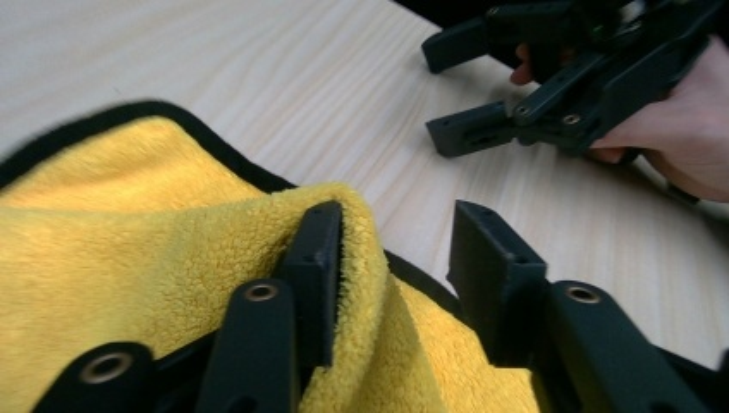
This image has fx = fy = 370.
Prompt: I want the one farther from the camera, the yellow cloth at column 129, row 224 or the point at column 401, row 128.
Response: the point at column 401, row 128

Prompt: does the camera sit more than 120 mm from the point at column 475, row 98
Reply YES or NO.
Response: YES

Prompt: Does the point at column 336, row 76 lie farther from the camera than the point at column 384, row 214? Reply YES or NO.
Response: YES

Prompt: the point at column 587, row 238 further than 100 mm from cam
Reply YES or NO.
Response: YES

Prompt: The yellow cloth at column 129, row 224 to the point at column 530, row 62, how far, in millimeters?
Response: about 235 mm

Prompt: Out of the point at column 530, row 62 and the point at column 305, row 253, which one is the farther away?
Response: the point at column 530, row 62

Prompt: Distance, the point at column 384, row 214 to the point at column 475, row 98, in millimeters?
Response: about 131 mm

